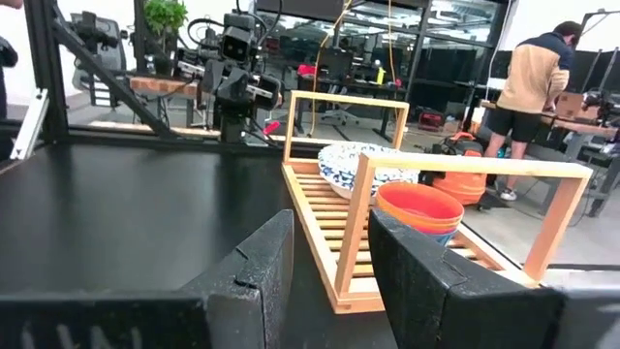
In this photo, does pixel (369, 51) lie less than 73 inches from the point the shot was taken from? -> no
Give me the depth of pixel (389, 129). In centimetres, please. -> 389.8 centimetres
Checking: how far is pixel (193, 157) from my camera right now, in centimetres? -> 64.9 centimetres
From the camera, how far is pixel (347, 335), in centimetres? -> 27.7 centimetres
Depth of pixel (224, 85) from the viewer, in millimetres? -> 508 millimetres
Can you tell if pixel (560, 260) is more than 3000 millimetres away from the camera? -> no
